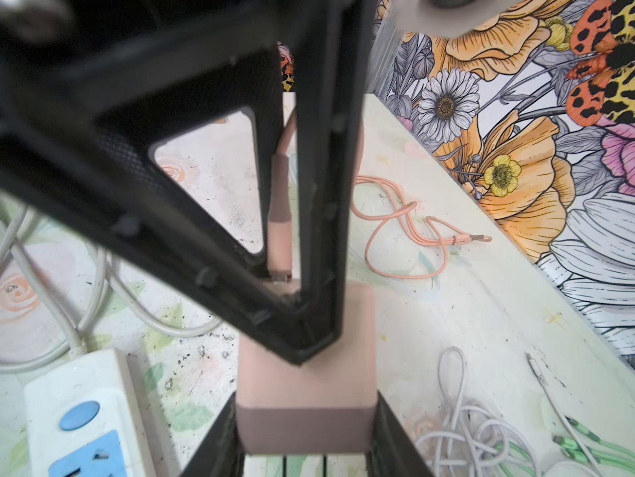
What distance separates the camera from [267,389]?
0.072m

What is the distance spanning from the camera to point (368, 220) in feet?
1.250

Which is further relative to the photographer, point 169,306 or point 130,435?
point 169,306

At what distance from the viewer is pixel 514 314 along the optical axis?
35.8 cm

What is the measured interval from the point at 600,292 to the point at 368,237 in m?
0.354

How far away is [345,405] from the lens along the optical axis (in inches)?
2.87

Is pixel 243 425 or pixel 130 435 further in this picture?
pixel 130 435

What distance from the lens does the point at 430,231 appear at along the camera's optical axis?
407 millimetres

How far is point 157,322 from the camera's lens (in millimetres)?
222

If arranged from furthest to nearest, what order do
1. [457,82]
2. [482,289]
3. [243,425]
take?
[457,82] > [482,289] > [243,425]

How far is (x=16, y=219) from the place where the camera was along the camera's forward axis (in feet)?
0.774

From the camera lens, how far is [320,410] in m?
0.072

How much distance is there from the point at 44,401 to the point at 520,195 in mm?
624

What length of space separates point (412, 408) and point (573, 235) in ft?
1.225

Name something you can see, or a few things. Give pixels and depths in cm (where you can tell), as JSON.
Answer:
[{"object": "plug", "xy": [279, 231]}, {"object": "charger block", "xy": [306, 384], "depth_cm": 7.3}]

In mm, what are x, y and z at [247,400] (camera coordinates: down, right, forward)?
(42, -19, 71)

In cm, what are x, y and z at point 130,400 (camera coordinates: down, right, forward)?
(10.5, -12.9, 17.3)

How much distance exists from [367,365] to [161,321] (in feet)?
0.715
